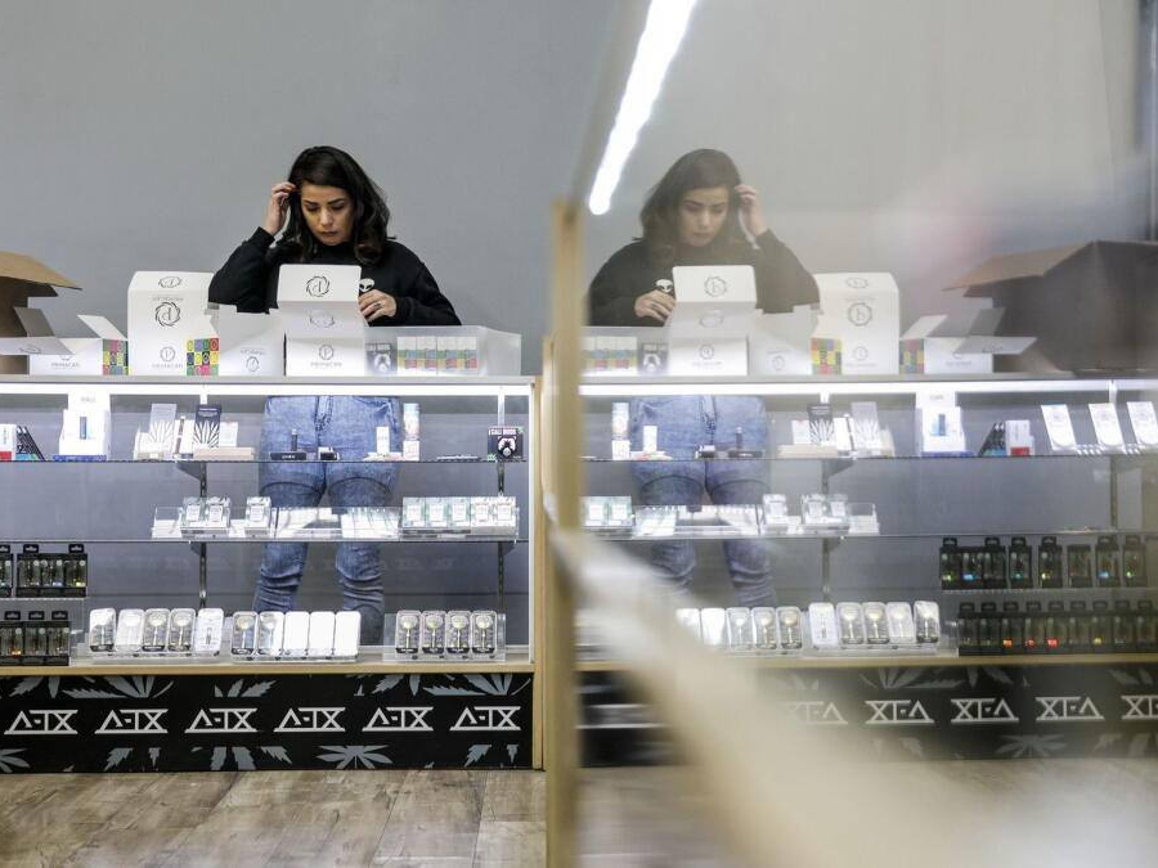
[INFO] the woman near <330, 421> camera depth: 4.6 m
